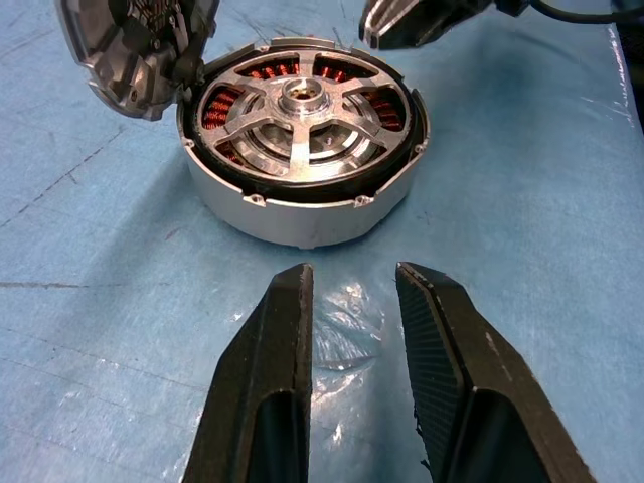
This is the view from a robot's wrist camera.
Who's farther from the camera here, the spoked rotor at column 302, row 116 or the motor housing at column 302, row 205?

The spoked rotor.

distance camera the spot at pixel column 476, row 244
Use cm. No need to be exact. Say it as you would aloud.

Sixteen centimetres.

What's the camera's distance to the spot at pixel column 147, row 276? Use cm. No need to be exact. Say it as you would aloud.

Fourteen centimetres.

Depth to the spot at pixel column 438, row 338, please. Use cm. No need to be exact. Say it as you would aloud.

Seven centimetres.

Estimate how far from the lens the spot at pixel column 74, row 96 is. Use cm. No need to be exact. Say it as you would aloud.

Nineteen centimetres.

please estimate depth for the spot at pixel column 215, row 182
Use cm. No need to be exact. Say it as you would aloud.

Thirteen centimetres.

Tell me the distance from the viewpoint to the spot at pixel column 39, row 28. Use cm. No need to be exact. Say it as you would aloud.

Twenty-two centimetres.

